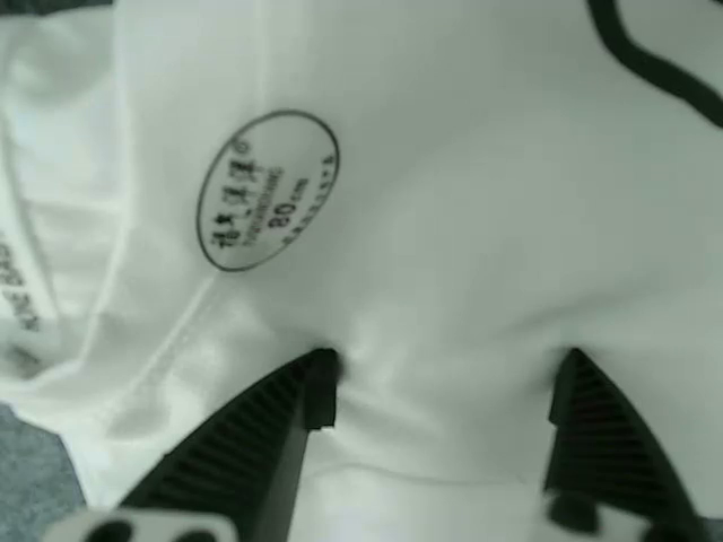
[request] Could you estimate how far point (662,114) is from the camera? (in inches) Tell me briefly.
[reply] From the lens, point (662,114) is about 4 in away.
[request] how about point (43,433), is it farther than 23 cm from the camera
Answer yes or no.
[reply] no
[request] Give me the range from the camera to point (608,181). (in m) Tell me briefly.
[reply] The estimated depth of point (608,181) from the camera is 0.10 m.
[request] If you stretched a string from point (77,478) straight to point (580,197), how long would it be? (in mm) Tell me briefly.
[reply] Between point (77,478) and point (580,197), the distance is 135 mm.
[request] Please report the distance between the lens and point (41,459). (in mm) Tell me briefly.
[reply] Measured from the camera, point (41,459) is 123 mm away.
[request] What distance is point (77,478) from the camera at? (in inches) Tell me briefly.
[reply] Point (77,478) has a depth from the camera of 5 in.
